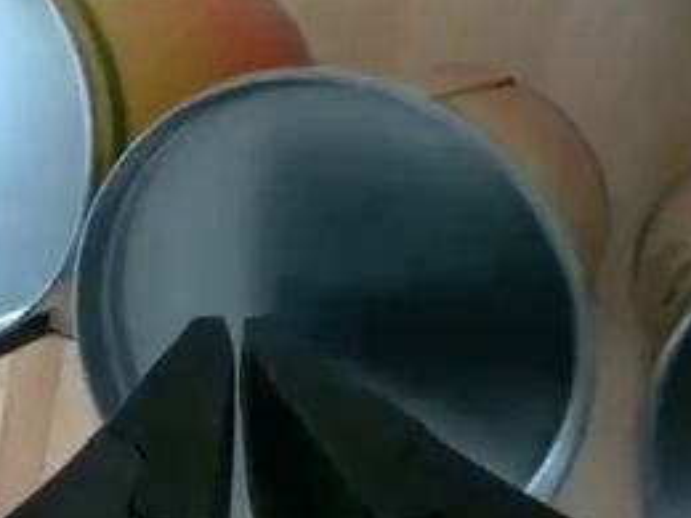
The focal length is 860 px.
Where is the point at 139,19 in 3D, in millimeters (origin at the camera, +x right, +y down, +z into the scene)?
(-33, -38, 133)

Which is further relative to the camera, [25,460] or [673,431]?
[25,460]

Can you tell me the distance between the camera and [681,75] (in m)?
0.186

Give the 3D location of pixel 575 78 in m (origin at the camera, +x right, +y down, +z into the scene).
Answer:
(0.046, -0.038, 0.191)

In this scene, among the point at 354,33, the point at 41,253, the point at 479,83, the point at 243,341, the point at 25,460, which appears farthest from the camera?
the point at 25,460

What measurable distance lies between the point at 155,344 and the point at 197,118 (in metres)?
0.033

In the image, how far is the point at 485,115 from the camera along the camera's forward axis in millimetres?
149

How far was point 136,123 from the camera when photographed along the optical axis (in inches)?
4.92

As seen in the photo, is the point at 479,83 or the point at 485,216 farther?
the point at 479,83

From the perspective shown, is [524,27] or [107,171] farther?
[524,27]

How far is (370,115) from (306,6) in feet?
0.354

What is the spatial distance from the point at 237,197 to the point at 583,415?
0.048 metres

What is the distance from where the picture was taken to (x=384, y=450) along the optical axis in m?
0.073

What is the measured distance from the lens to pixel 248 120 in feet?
0.362

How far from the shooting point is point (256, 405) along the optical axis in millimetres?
90

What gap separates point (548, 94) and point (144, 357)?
0.366 ft

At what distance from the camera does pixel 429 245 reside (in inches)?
4.18

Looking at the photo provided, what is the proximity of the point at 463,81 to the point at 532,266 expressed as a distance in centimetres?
8.4

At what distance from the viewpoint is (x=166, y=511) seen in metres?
0.060

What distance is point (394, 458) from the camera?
0.072 meters

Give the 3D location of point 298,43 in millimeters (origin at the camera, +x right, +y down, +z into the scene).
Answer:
(-11, -50, 201)

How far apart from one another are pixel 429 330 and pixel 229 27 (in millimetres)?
83

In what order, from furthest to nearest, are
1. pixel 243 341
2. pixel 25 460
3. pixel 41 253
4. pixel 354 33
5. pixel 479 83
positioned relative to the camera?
pixel 25 460
pixel 354 33
pixel 479 83
pixel 41 253
pixel 243 341
